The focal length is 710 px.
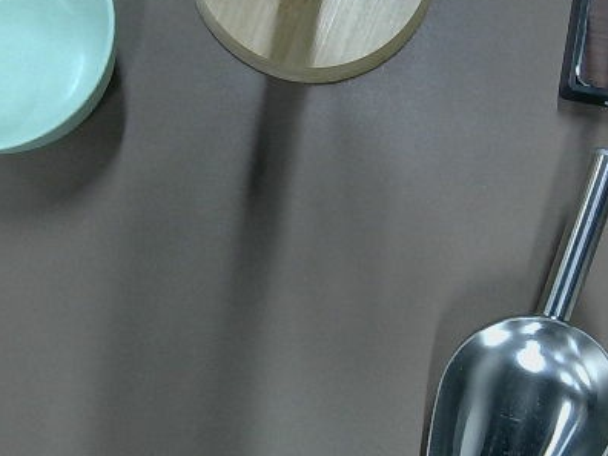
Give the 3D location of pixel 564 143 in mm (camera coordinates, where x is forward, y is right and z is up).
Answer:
(425, 157, 51)

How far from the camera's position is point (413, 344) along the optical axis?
16.07 inches

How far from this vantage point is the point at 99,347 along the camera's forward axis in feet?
1.351

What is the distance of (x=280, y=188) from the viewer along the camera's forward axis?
425 mm

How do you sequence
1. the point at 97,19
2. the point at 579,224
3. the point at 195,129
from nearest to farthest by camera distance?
the point at 579,224 → the point at 97,19 → the point at 195,129

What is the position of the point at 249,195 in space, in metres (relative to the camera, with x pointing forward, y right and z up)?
(0.424, -0.032, 0.019)

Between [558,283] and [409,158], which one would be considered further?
[409,158]

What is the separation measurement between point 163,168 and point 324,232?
103 mm

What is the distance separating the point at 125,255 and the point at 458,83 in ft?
0.733

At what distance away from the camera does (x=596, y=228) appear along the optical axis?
36.7cm

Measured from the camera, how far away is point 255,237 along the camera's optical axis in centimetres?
42.0

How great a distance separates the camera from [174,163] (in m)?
0.429

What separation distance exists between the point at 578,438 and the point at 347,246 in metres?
0.166

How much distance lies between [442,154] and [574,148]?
0.263ft

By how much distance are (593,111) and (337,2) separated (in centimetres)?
16.8

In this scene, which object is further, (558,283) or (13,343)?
(13,343)

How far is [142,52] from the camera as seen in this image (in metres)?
0.440

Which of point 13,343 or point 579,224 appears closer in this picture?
point 579,224

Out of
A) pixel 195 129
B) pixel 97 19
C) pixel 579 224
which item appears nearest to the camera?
pixel 579 224

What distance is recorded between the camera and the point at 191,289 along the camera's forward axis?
0.416m

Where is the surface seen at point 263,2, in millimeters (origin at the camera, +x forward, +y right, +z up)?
(433, -24, 133)

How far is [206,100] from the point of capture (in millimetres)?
435

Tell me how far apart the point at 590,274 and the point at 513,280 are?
0.046 m
